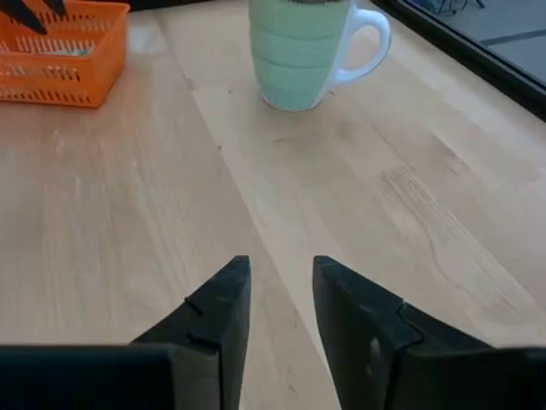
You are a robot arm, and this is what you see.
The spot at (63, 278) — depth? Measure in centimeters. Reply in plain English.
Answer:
Looking through the camera, the spot at (63, 278) is about 21.9 centimeters away.
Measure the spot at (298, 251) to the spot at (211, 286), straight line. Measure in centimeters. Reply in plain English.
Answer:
The segment joining the spot at (298, 251) and the spot at (211, 286) has a length of 16.9 centimeters.
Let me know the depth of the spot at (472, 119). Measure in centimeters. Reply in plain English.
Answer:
The spot at (472, 119) appears at a camera distance of 36.0 centimeters.
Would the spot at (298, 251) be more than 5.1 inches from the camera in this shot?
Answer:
yes
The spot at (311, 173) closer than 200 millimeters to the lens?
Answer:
no
